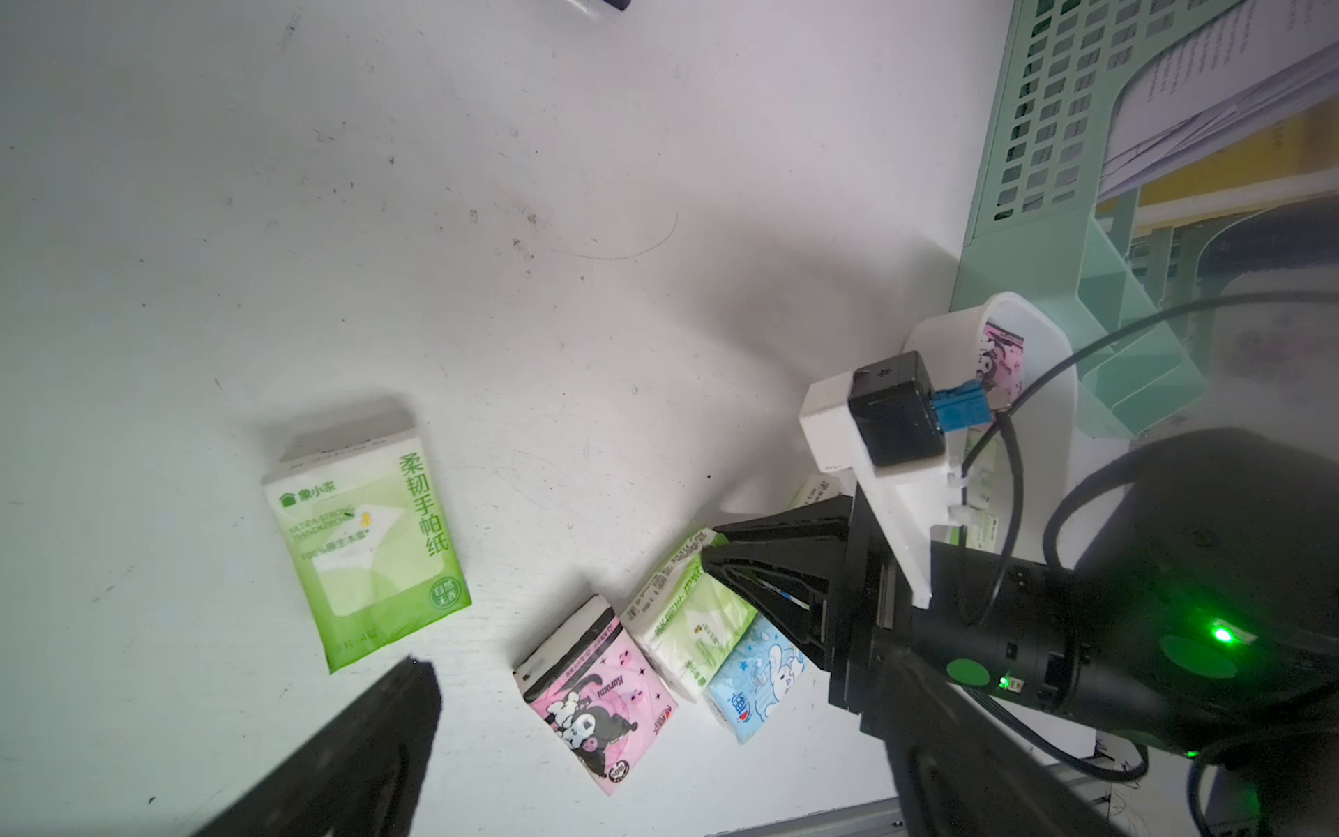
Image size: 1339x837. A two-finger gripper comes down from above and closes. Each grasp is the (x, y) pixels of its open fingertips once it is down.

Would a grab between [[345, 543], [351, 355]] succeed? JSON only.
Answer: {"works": false, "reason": "finger_hits_object"}

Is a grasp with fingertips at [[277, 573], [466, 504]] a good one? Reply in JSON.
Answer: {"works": true}

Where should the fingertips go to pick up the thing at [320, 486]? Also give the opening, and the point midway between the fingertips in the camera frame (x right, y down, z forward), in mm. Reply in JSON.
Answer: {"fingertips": [[274, 573], [467, 501]], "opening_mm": 73, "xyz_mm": [-120, 48, 200]}

